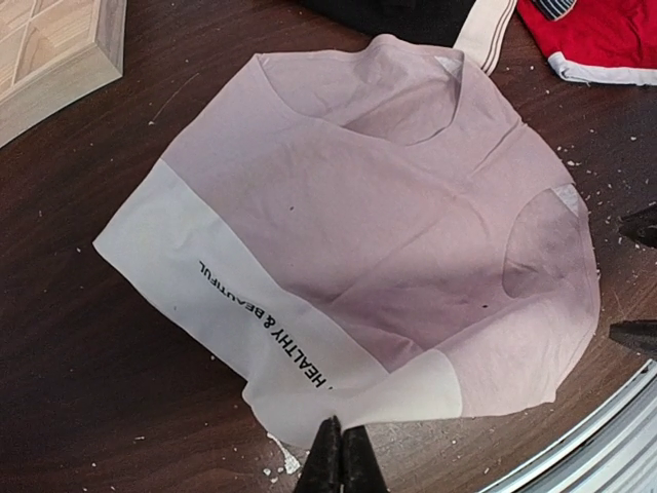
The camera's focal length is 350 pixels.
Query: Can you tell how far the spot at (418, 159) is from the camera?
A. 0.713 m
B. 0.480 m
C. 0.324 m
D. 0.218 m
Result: D.
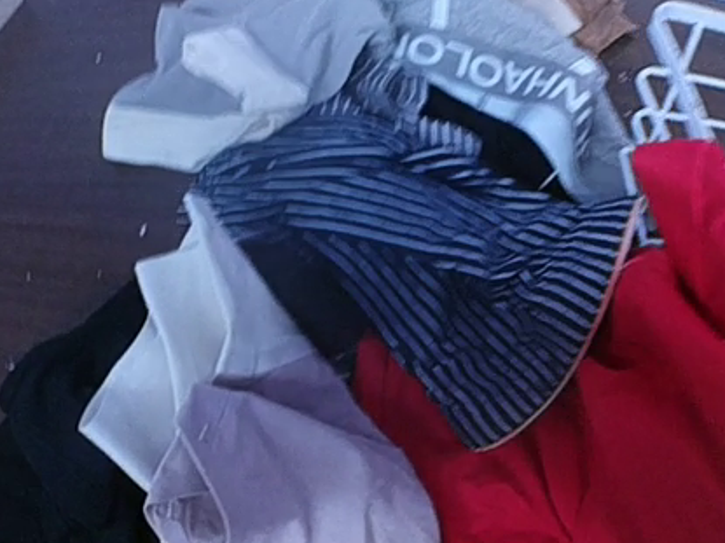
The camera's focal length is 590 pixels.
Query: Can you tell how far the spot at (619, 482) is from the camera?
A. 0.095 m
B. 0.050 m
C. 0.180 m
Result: C.
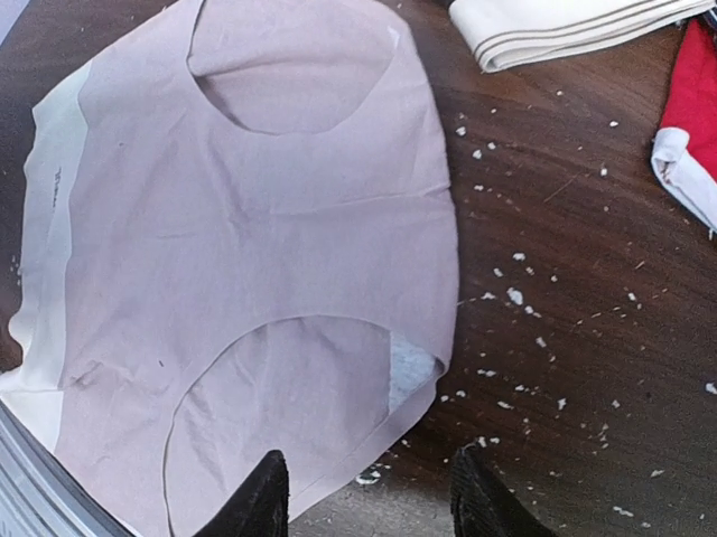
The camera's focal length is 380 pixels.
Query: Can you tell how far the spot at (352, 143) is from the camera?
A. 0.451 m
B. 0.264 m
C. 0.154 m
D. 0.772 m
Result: C.
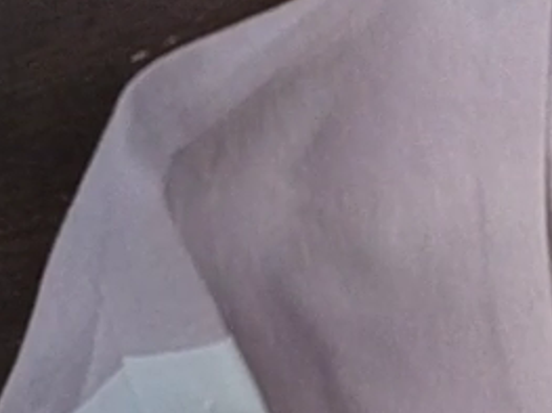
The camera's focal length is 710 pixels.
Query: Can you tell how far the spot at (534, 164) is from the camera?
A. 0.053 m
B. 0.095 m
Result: B.
